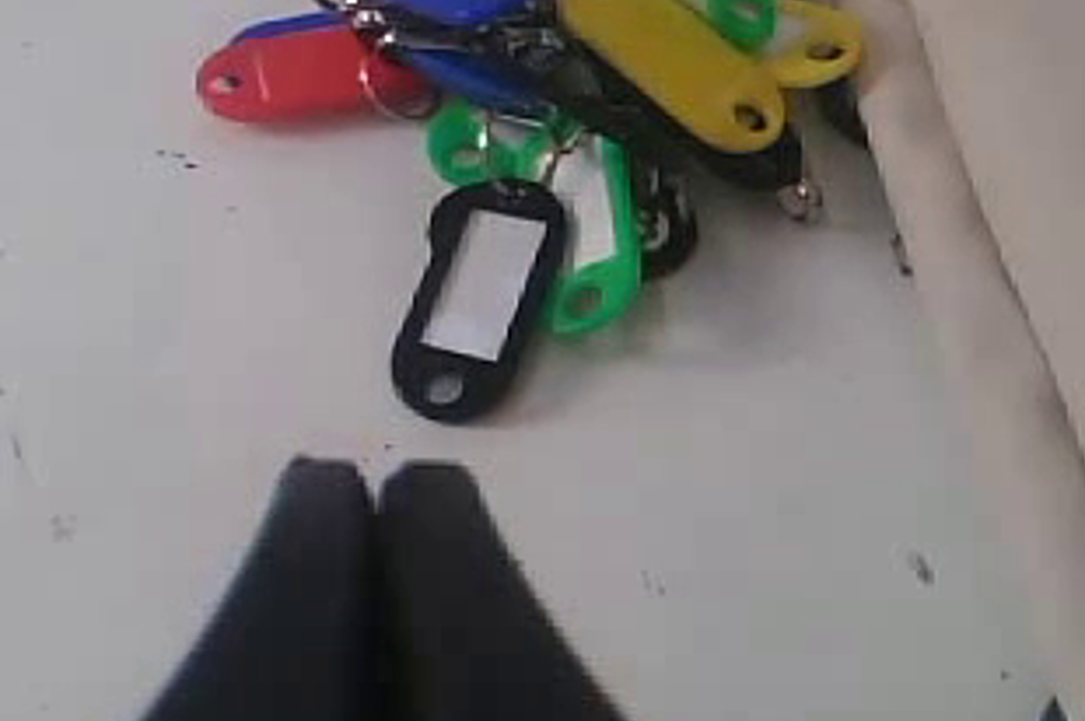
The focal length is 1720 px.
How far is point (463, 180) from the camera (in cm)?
29.6
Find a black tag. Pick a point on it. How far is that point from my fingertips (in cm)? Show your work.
Where the fingertips would meet: at (375, 587), depth ≈ 12.0 cm
Black tag: at (491, 232), depth ≈ 28.3 cm
Ahead = object depth − fingertip depth = 28.3 − 12.0 = 16.3 cm
Right of the fingertips ≈ 2.1 cm
Down from the fingertips ≈ -1.5 cm
Total distance = √(ahead² + right² + down²) = √(16.3² + 2.1² + (-1.5)²) = 16.5 cm
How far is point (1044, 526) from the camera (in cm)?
23.8
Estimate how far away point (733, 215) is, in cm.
29.9
